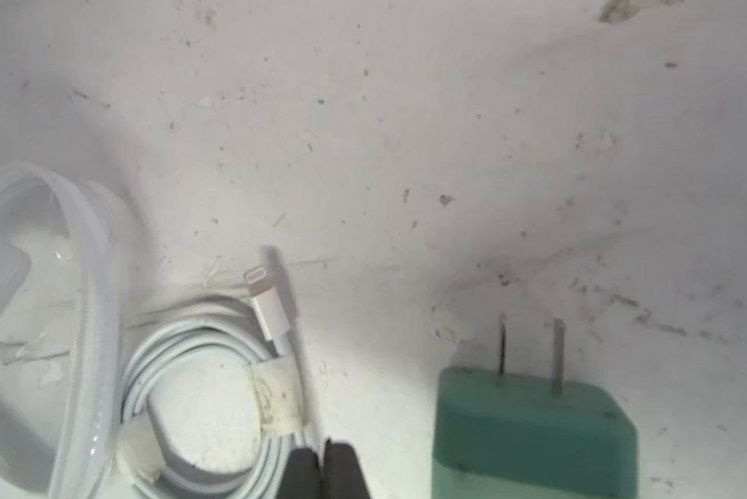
Would pushing the lid away from the green plug adapter send it rightward in this image?
no
In the picture, if the lid slid a little to the right, would the sideways gap between the lid and the green plug adapter widen?
no
Suppose the lens is sharp at the distance of the green plug adapter. Is the lid blurry from being in front of the focus or behind the focus?
behind the focus
